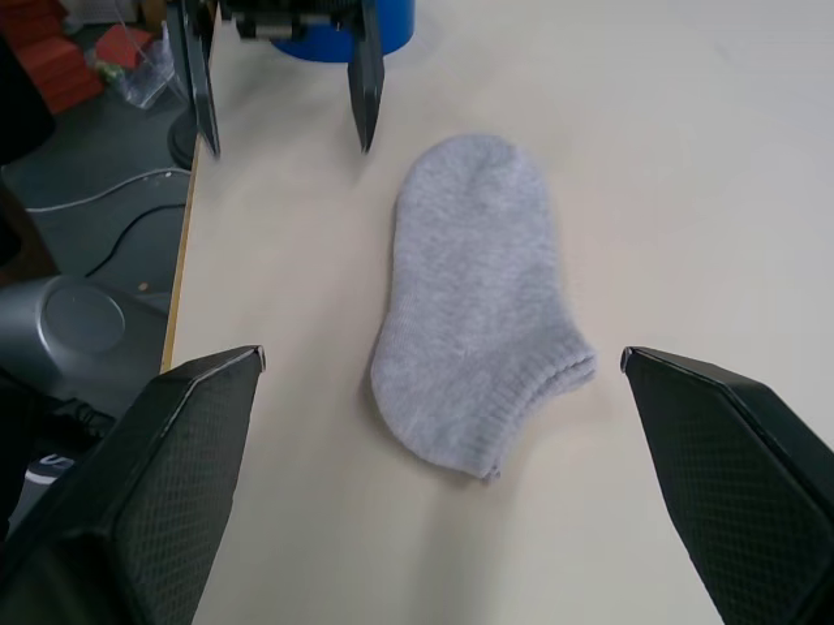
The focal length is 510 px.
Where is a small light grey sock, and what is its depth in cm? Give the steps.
Position in the image: (482, 341)
Edge pixels: (381, 334), (555, 283)
Span in pixels = sqrt((555 - 381)^2 + (334 - 283)^2) = 181 px
Physical span: about 7.9 cm
Distance = focal length * physical span / span in pixels = 510 * 7.9 / 181 = 22.3 cm
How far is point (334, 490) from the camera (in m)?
0.178
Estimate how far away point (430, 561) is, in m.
0.164
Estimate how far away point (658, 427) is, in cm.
8.9
